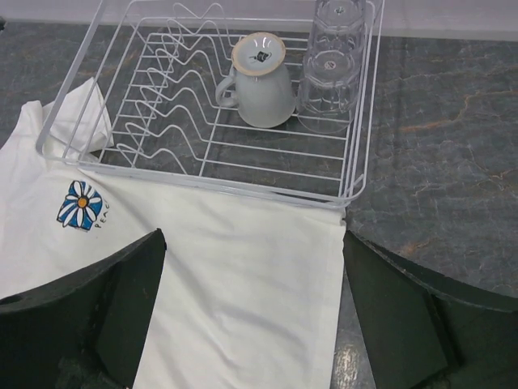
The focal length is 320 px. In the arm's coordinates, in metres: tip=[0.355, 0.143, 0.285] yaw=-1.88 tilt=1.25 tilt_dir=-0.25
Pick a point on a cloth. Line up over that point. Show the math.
Cloth: at (245, 314)
Where the gripper would land: (294, 290)
Gap right in the image ≈ -0.063 m
Gap up in the image ≈ -0.027 m
Image right, in the arm's axes = (cos(yaw), sin(yaw)) = (cos(-1.88), sin(-1.88)) = (-0.304, -0.953)
Image up, in the arm's axes = (-sin(yaw), cos(yaw)) = (0.953, -0.304)
Move = gap right * image right + gap up * image up = -0.063 * (-0.304, -0.953) + (-0.027) * (0.953, -0.304) = (-0.007, 0.068) m
Target = tip + move = (0.355, 0.143) + (-0.007, 0.068) = (0.348, 0.211) m
Length of the move = sqrt((-0.007)^2 + 0.068^2) = 0.068 m
Lined up already (within 0.02 m)? 0.068 >= 0.02, so no
